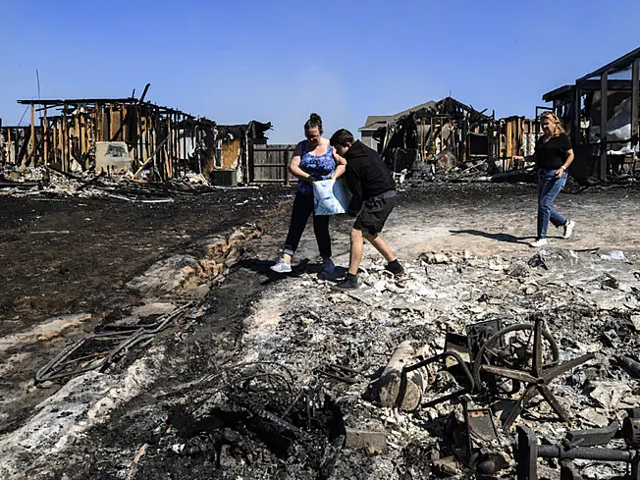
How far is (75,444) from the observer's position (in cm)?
347

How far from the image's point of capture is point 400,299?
5730 millimetres

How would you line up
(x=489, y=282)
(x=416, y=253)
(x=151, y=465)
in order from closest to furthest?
(x=151, y=465), (x=489, y=282), (x=416, y=253)

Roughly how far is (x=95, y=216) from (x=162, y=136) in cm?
1253

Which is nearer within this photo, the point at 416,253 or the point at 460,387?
the point at 460,387

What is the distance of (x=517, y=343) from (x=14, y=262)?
250 inches

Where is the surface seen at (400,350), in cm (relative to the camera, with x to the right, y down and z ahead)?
(54, 75, 435)

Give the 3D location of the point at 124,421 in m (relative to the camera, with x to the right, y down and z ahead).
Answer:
(-1.13, 1.05, 3.77)

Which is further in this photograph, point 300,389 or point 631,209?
point 631,209

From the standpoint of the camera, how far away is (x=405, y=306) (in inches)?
217

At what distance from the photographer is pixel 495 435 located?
10.3ft

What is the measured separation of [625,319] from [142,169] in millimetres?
20955

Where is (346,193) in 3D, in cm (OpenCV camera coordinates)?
(26, -45, 626)

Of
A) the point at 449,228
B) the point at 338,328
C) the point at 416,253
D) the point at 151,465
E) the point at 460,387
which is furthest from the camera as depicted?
the point at 449,228

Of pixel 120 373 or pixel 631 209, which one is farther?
pixel 631 209

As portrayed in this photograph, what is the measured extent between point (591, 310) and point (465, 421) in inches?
101

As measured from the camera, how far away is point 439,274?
6399mm

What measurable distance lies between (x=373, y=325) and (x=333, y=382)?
104 cm

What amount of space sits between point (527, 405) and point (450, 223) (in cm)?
607

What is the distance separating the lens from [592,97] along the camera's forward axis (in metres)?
17.9

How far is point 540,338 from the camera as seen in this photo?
3.48m

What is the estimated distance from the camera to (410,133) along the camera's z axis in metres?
27.9

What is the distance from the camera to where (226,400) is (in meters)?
3.87
